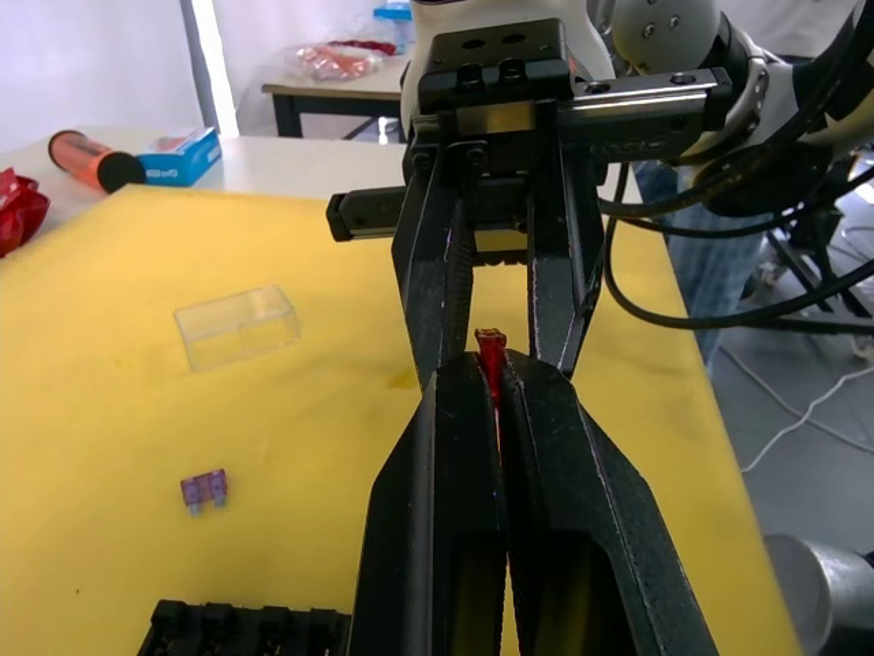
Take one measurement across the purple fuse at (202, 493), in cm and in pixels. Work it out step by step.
Physical size ≈ 1.8 cm
Opposite edges: (183, 499), (226, 487)
Size in the image = √((226 − 183)² + (499 − 487)²) = 45 px
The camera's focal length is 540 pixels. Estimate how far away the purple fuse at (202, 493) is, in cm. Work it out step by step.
Distance from the camera = focal length × physical size / size in the image = 540 × 1.8 / 45 = 21.6 cm
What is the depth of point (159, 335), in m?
0.330
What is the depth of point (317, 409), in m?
0.280
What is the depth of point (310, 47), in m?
1.306
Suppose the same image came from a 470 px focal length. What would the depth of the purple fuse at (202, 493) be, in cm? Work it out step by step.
Distance from the camera = focal length × physical size / size in the image = 470 × 1.8 / 45 = 18.8 cm
